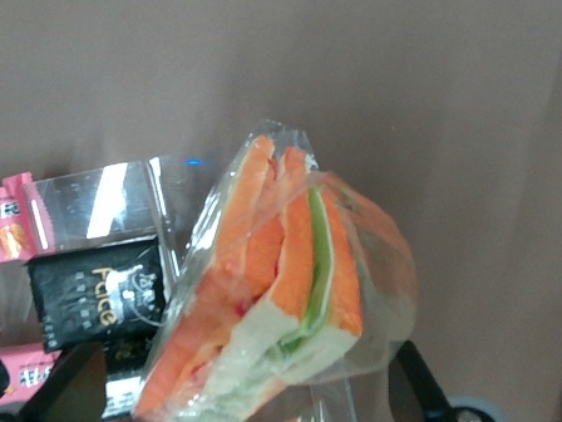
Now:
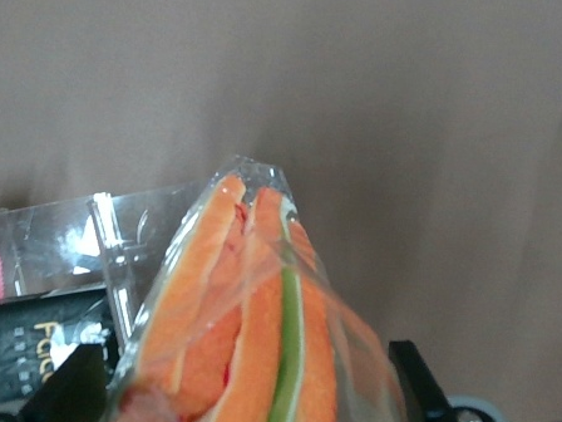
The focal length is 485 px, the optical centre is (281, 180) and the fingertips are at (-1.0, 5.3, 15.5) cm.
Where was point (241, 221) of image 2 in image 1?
[273, 171]
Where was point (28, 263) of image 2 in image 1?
[80, 222]
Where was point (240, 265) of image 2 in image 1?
[277, 197]
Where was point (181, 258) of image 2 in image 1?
[233, 193]
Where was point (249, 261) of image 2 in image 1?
[283, 195]
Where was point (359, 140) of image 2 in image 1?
[363, 122]
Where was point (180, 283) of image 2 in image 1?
[235, 206]
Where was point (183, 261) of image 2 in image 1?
[235, 192]
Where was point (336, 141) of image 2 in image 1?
[343, 122]
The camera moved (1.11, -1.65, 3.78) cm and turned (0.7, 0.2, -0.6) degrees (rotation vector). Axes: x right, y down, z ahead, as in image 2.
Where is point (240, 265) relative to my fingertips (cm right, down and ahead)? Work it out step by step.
In image 1: (277, 197)
Lens distortion: small
Corrected for the turn = (277, 197) rotated by (-0.7, -0.2, 0.6) degrees = (275, 203)
Disparity in y = 203 - 265 = -62 px
Pixels from centre = 203 - 180 = 23 px
Depth = (focal length × move down - pixels from centre × move ahead) / disparity = (485 × (-1.65) - 23 × 3.78) / (-62) = (-800.25 - 86.94) / (-62) = -887.19 / (-62) = 14.3 cm
Right of the camera = (x - centre x) × depth / focal length = (240 - 281) × 14.3 / 485 = -1.2 cm
Down from the camera = (y - centre y) × depth / focal length = (265 - 180) × 14.3 / 485 = 2.5 cm
Offset = (right, down, depth) - fingertips = (-1.2, 2.5, 14.3) - (-1.0, 5.3, 15.5) = (-0.2, -2.8, -1.2) cm
If I closed now, would that point be between the fingertips? no
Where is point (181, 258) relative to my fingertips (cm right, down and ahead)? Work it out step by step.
In image 1: (233, 193)
Lens distortion: small
Corrected for the turn = (233, 193) rotated by (-0.7, -0.2, 0.6) degrees = (231, 198)
Disparity in y = 198 - 258 = -60 px
Pixels from centre = 198 - 180 = 18 px
Depth = (focal length × move down - pixels from centre × move ahead) / disparity = (485 × (-1.65) - 18 × 3.78) / (-60) = (-800.25 - 68.04) / (-60) = -868.29 / (-60) = 14.5 cm
Right of the camera = (x - centre x) × depth / focal length = (181 - 281) × 14.5 / 485 = -3.0 cm
Down from the camera = (y - centre y) × depth / focal length = (258 - 180) × 14.5 / 485 = 2.3 cm
Offset = (right, down, depth) - fingertips = (-3.0, 2.3, 14.5) - (-1.0, 5.3, 15.5) = (-2.0, -3.0, -1.0) cm
If I closed now, would that point be between the fingertips? no
